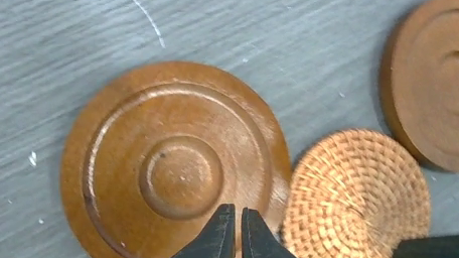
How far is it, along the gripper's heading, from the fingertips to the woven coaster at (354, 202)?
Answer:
4.4 cm
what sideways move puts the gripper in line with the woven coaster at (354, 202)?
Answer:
Right 6.5 cm
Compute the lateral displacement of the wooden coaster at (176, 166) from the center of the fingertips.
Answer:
Left 2.9 cm
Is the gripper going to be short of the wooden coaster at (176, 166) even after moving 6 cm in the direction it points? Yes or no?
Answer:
No
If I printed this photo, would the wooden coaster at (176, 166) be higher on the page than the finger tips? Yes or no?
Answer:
Yes
